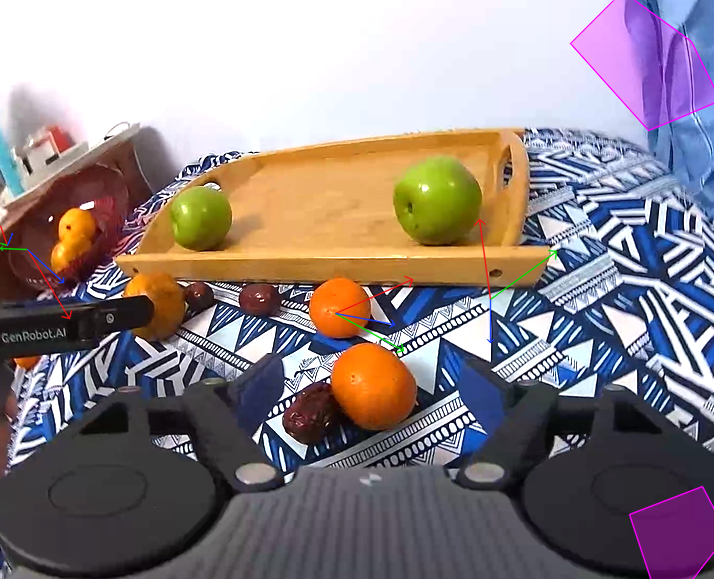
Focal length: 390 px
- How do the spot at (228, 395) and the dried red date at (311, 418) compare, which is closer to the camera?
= spot at (228, 395)
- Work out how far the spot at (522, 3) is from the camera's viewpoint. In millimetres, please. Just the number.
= 412
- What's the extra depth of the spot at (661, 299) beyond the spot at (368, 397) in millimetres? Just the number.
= 33
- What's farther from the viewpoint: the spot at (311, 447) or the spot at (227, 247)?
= spot at (227, 247)
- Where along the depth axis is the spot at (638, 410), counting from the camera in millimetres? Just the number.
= 68
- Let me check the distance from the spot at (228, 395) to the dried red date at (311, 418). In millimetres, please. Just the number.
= 84
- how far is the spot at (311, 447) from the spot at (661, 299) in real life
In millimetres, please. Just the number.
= 225
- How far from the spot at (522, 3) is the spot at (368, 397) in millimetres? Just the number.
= 568
